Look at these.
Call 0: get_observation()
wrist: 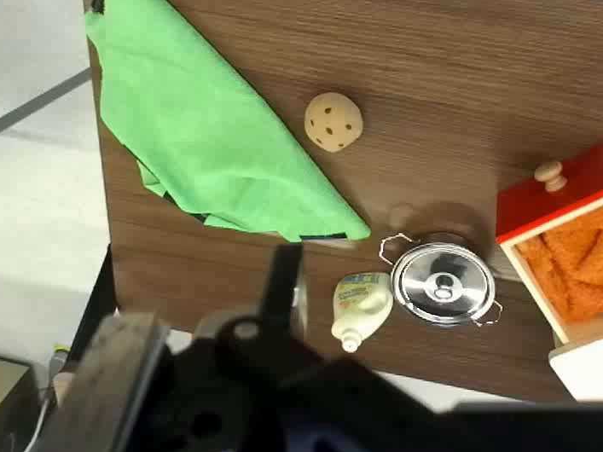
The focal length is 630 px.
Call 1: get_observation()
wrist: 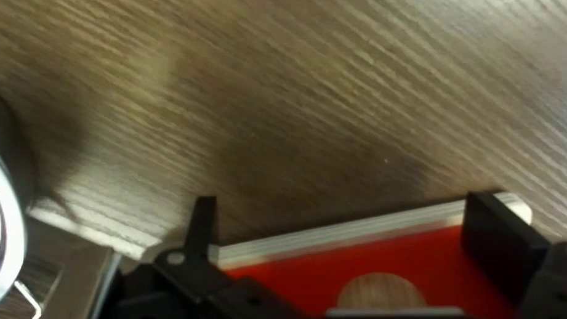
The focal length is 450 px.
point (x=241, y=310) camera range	8.8 centimeters
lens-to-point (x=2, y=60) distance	14.3 centimeters
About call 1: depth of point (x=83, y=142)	15.8 centimeters
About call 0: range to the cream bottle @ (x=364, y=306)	64.3 centimeters
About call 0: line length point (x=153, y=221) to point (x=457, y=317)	34.6 centimeters
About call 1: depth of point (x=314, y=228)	17.9 centimeters
